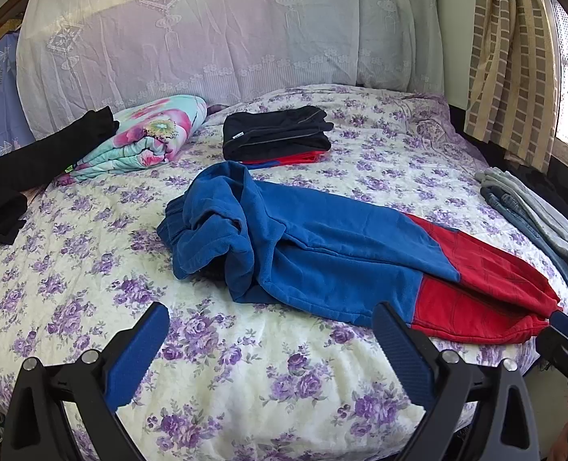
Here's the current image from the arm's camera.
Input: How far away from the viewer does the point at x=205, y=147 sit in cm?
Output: 66.2 cm
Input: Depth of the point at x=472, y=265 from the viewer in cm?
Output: 25.9 cm
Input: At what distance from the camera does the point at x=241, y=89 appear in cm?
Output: 82.5 cm
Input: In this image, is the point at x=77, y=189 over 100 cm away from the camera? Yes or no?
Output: no
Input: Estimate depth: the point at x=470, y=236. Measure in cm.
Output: 31.6 cm
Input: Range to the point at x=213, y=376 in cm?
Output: 18.1 cm
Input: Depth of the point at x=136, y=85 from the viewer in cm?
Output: 71.5 cm
